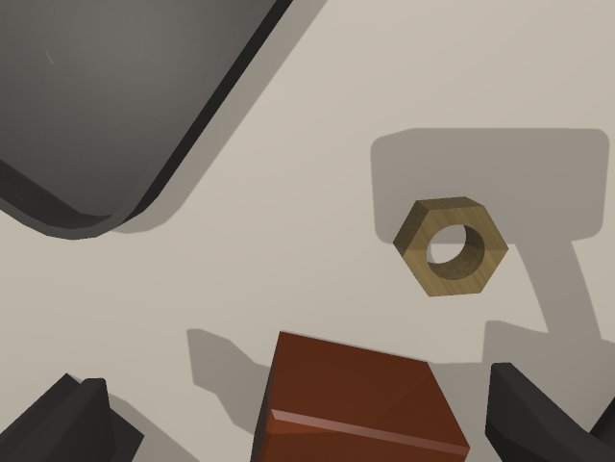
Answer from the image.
The block at pixel column 353, row 407 has a depth from the camera of 10.4 cm.
The surface at column 110, row 313 has a depth from the camera of 13.1 cm.
The surface at column 333, row 397 has a depth from the camera of 10.6 cm.
The nut at pixel column 468, row 261 has a depth from the camera of 11.9 cm.
The surface at column 347, row 192 has a depth from the camera of 12.1 cm.
